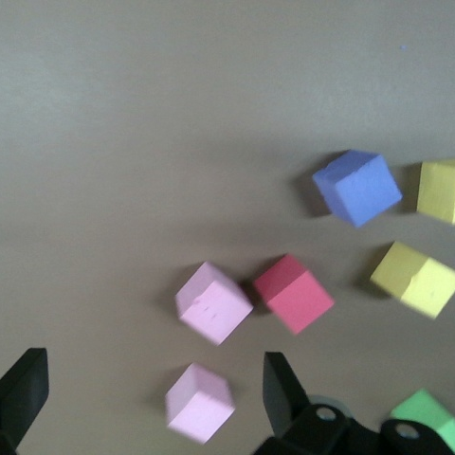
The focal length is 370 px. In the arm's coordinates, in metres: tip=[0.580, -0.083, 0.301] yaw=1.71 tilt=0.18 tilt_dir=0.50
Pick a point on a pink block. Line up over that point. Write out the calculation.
Pink block: at (199, 403)
Where the gripper would land: (154, 219)
Gap right in the image ≈ 0.048 m
Gap up in the image ≈ -0.229 m
Image right, in the arm's axes = (cos(yaw), sin(yaw)) = (cos(1.71), sin(1.71)) = (-0.139, 0.990)
Image up, in the arm's axes = (-sin(yaw), cos(yaw)) = (-0.990, -0.139)
Move = gap right × image right + gap up × image up = 0.048 × (-0.139, 0.990) + (-0.229) × (-0.990, -0.139) = (0.220, 0.079) m
Goal = tip + move = (0.580, -0.083) + (0.220, 0.079) = (0.800, -0.004) m
Distance to move = √(0.220² + 0.079²) = 0.234 m
Lined up already (within 0.02 m)? 0.234 ≥ 0.02, so no
